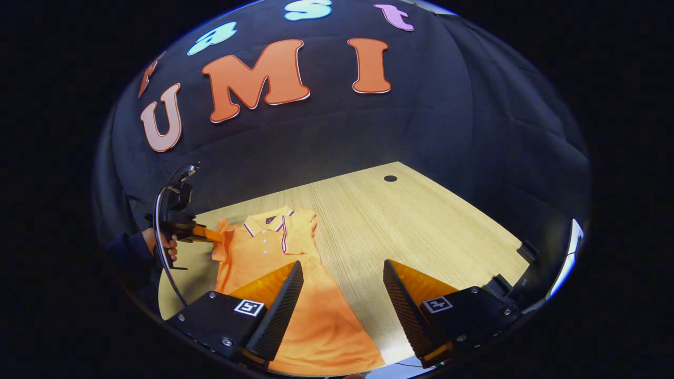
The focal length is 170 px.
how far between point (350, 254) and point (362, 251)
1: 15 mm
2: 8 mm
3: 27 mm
3
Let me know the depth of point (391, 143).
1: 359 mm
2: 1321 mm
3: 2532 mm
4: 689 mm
4
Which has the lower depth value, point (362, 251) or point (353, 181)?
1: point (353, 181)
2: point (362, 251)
2
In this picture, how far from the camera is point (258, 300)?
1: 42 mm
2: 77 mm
2
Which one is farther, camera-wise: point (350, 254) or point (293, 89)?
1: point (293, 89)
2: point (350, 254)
1
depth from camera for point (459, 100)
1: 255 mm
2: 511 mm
2
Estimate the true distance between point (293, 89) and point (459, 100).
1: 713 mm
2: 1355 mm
1
